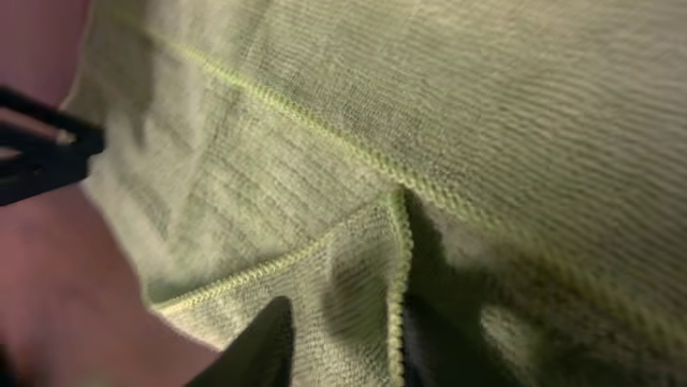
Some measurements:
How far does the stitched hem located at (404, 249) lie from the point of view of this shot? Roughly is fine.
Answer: The photo places the stitched hem located at (404, 249) at a depth of 0.10 meters.
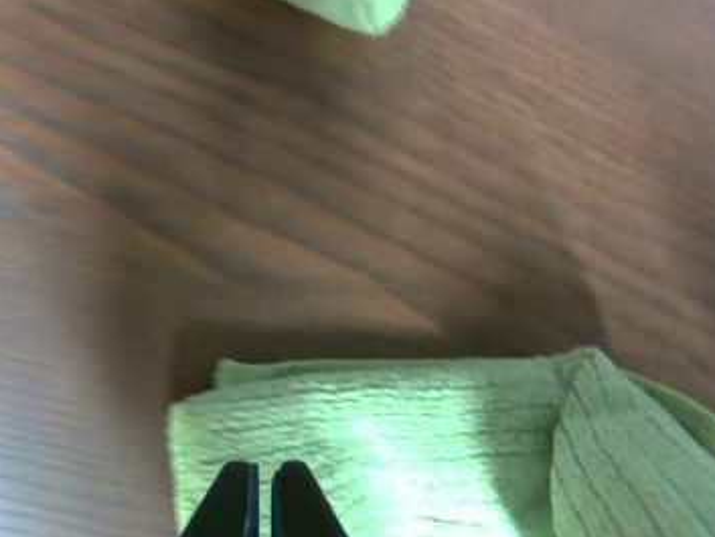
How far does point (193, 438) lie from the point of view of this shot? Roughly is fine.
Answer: The photo places point (193, 438) at a depth of 0.18 meters.
